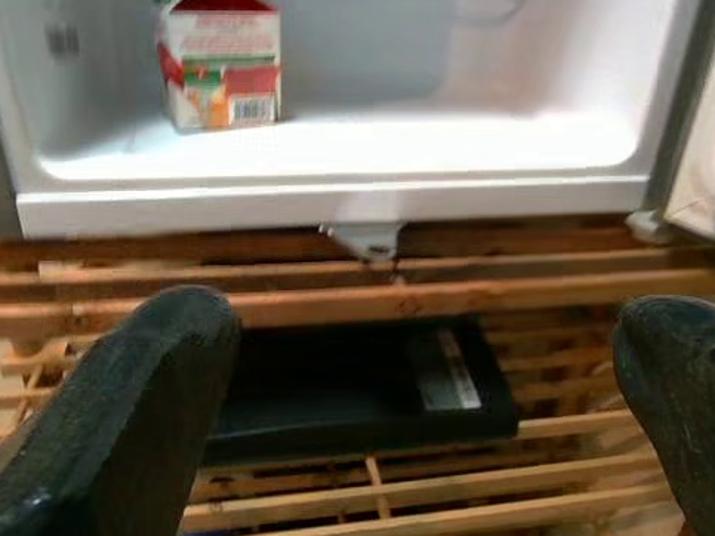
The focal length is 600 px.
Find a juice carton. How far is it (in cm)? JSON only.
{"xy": [219, 30], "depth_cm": 35.6}
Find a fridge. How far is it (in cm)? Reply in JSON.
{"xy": [486, 67], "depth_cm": 51.0}
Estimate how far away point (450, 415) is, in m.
0.44
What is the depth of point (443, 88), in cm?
51.0
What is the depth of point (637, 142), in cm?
36.8
